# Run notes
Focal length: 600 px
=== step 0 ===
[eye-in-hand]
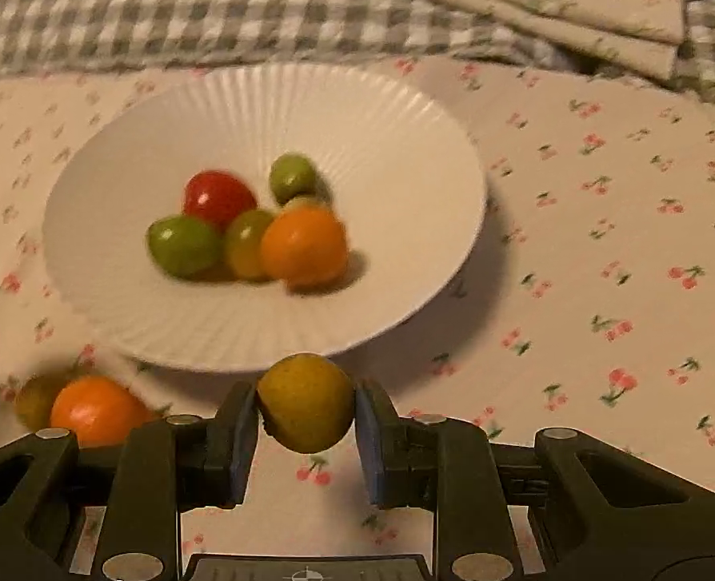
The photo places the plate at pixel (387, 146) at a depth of 31 cm.
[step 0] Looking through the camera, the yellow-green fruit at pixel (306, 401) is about 12 cm away.
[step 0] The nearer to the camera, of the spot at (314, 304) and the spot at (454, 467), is the spot at (454, 467).
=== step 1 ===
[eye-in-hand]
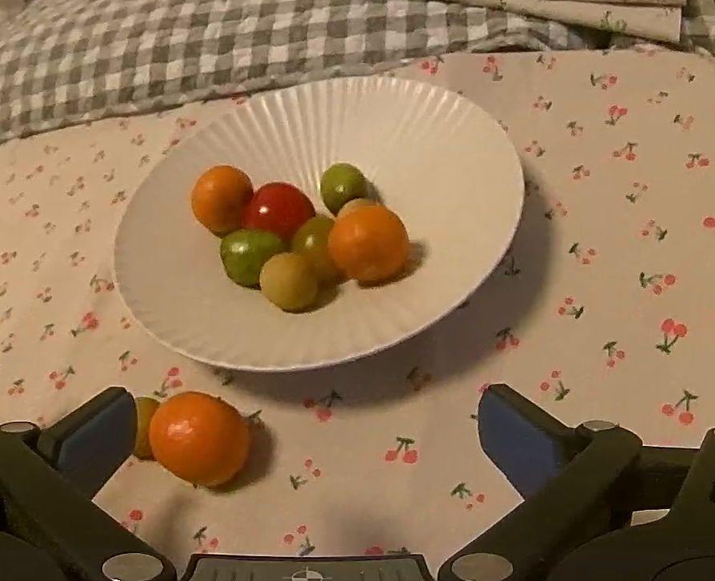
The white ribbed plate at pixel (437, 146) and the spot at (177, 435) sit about 20 cm from each other.
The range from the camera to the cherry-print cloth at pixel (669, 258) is 26 cm.
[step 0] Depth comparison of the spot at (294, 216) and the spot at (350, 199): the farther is the spot at (350, 199).
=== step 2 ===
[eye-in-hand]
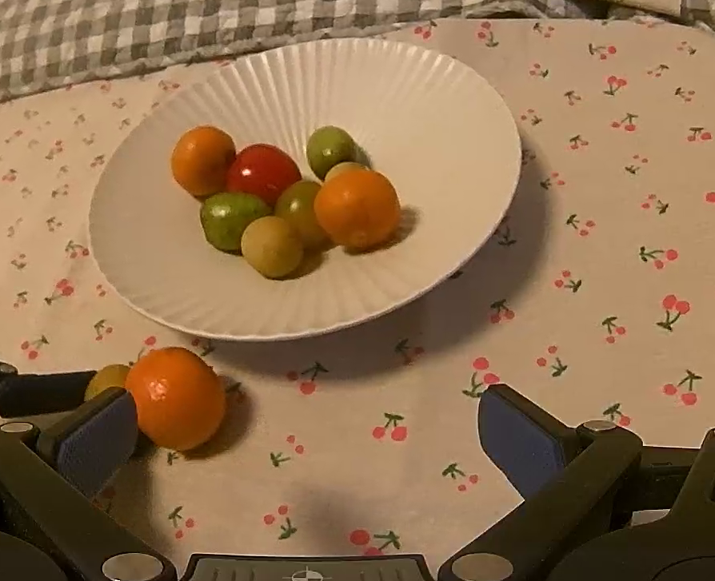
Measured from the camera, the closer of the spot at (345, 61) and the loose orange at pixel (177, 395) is the loose orange at pixel (177, 395).
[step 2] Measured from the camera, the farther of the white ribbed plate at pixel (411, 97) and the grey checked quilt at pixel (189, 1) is the grey checked quilt.
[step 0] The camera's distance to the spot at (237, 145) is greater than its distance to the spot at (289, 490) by 11 cm.
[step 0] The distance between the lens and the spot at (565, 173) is 31 cm.
